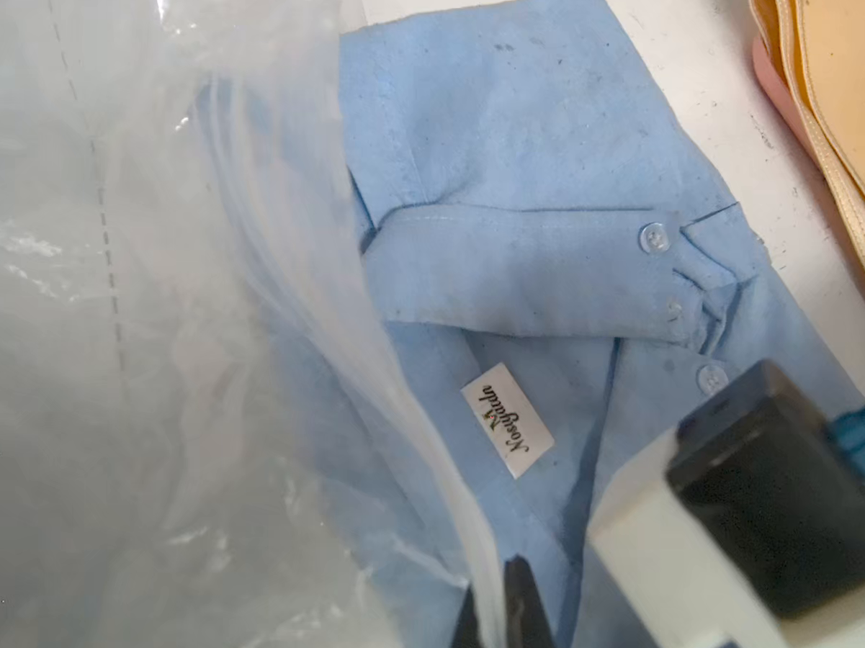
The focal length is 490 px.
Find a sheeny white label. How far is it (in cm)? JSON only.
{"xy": [511, 423], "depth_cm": 16.2}
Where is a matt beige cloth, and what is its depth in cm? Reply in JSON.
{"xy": [837, 20], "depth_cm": 28.3}
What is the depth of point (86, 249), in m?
0.162
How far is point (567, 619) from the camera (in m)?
0.150
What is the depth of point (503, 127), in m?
0.185
